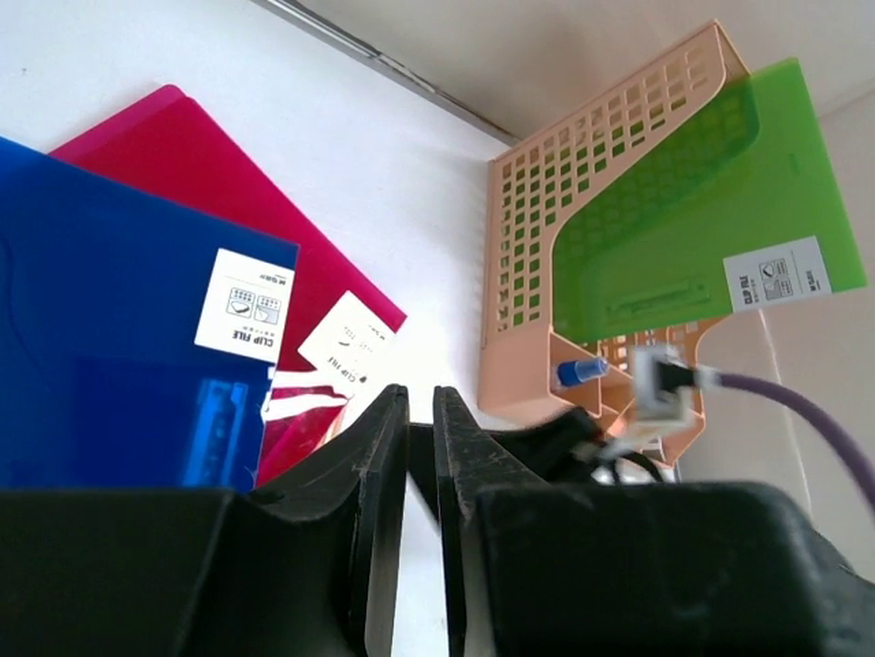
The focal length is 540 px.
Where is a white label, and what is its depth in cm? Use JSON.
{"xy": [244, 311], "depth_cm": 35.3}
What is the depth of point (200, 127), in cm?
38.5
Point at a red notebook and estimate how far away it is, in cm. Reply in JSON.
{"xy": [162, 147], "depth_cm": 36.3}
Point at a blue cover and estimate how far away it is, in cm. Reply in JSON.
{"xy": [114, 400], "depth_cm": 30.1}
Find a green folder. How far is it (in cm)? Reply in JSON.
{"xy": [728, 222], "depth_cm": 48.1}
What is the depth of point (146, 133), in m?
0.360
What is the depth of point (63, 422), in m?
0.286
